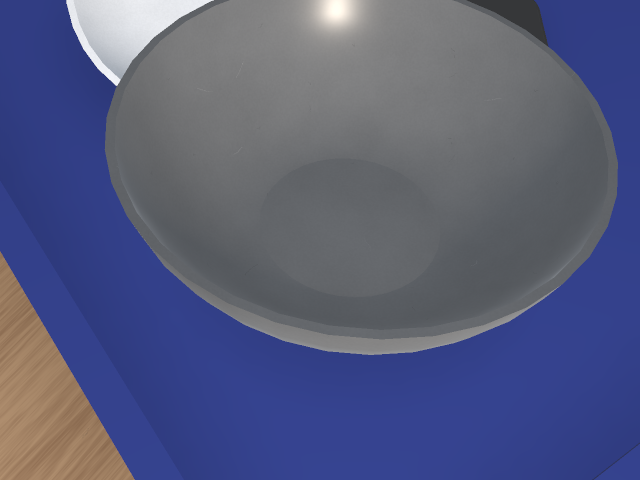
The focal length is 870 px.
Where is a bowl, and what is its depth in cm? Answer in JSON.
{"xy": [361, 167], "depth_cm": 33.9}
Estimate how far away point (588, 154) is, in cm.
29.2
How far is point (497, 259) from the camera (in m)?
0.302
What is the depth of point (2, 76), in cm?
38.0
